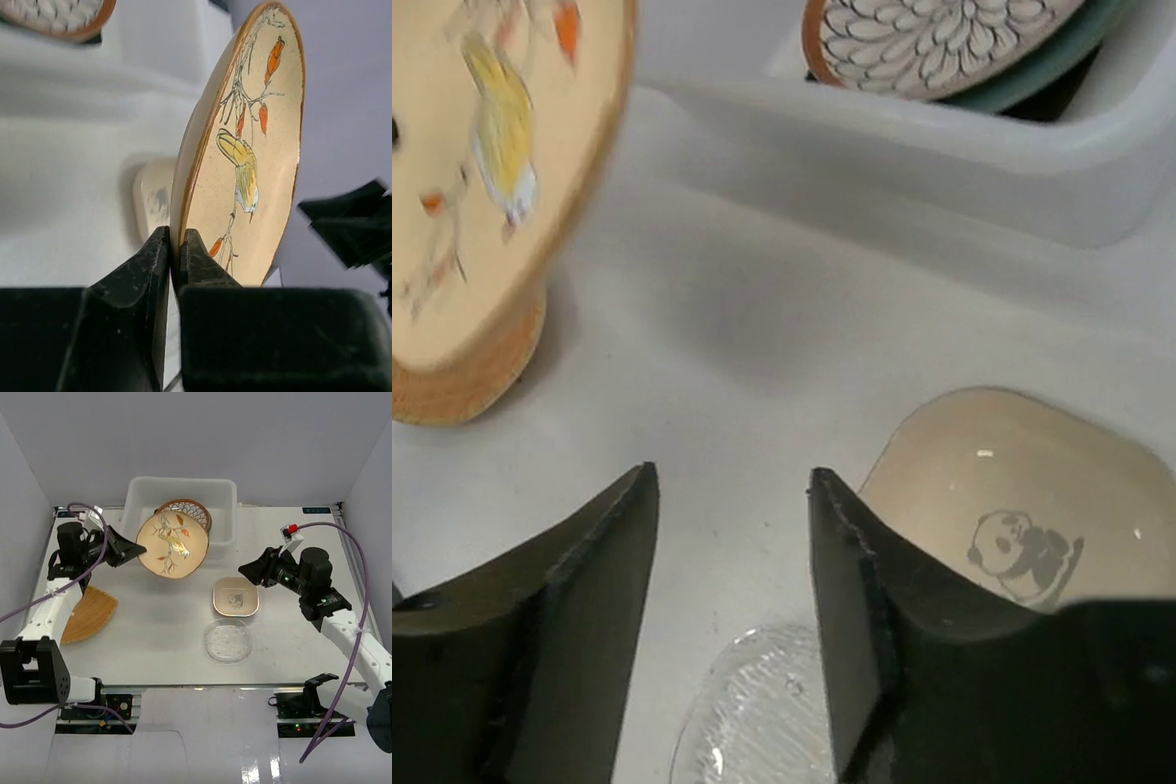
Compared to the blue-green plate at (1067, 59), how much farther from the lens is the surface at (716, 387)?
4 in
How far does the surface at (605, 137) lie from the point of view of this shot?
8 in
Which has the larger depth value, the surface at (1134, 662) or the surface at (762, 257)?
The surface at (762, 257)
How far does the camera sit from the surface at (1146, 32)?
16 in
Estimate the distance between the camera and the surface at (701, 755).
14 in
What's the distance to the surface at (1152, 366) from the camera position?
13 in
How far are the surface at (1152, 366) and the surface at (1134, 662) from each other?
13 in
